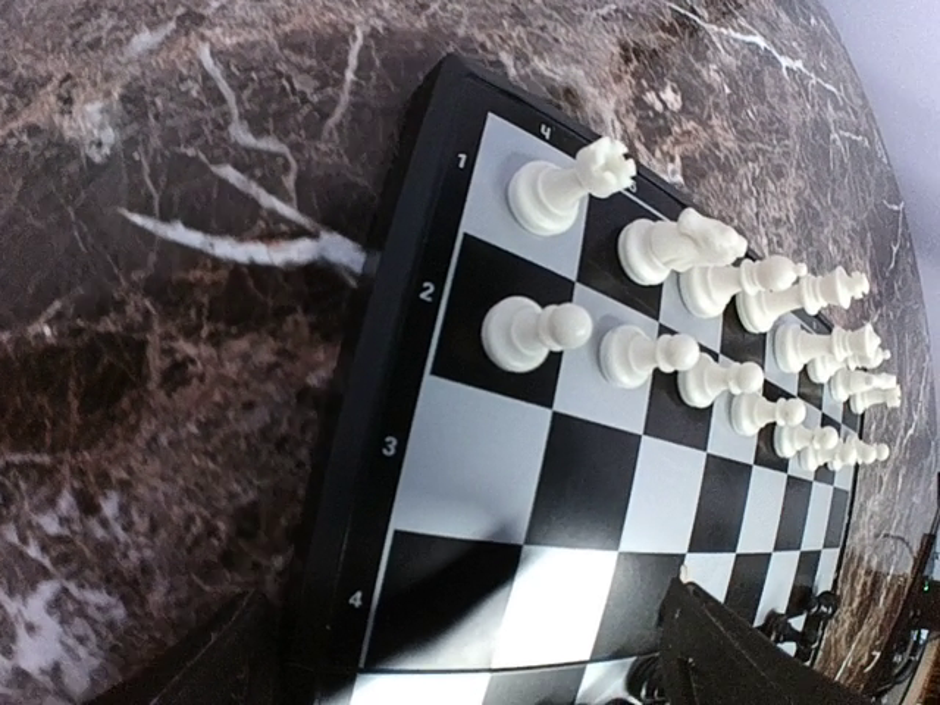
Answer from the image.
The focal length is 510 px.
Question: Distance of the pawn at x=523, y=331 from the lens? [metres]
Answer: 0.108 m.

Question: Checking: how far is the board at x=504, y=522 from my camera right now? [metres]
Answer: 0.108 m.

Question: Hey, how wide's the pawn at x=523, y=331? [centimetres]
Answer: 1.4 cm.

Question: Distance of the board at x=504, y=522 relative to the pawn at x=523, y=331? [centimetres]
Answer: 4.2 cm.

